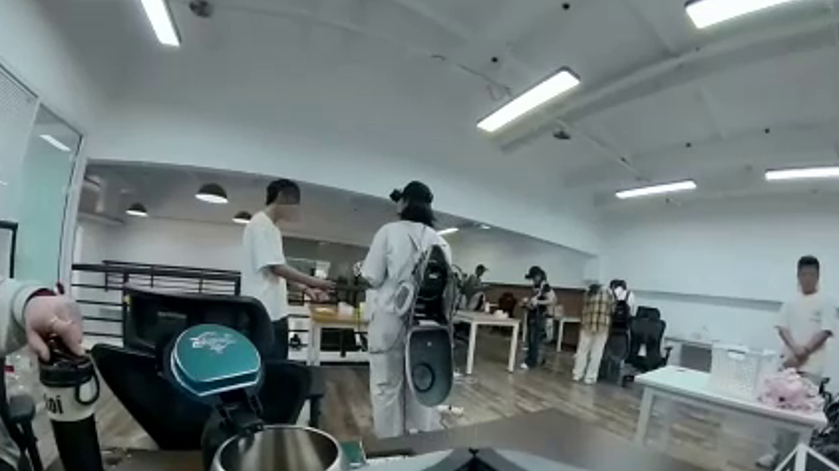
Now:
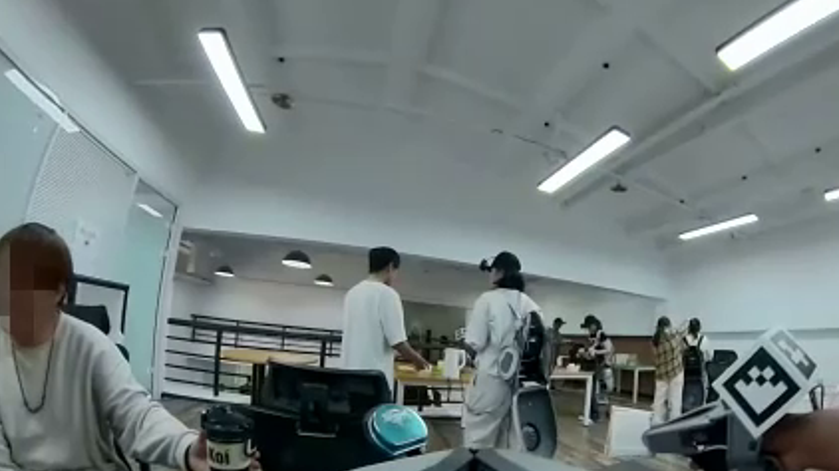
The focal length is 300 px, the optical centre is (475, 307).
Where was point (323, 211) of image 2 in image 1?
[240, 137]
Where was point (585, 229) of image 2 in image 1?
[523, 176]
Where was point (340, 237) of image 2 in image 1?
[266, 168]
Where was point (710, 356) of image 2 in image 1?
[634, 312]
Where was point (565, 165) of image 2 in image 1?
[508, 103]
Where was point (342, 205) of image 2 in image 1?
[262, 131]
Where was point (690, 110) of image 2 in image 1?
[646, 67]
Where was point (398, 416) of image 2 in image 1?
[218, 342]
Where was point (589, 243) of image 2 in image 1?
[526, 191]
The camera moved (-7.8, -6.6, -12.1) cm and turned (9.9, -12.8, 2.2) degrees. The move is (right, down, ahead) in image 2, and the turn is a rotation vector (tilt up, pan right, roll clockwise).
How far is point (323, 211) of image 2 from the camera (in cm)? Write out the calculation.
In image 1: (240, 137)
Lens distortion: too large to triangulate
Depth ≈ 357.3 cm
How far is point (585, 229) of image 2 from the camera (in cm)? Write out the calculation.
In image 1: (523, 176)
Lens distortion: small
With the camera's turn undone = (523, 176) rotated by (-9.9, 12.8, -2.2) degrees = (586, 225)
Disparity in y = 225 − 229 = -4 px, too small to triangulate
Depth ≈ 491.1 cm
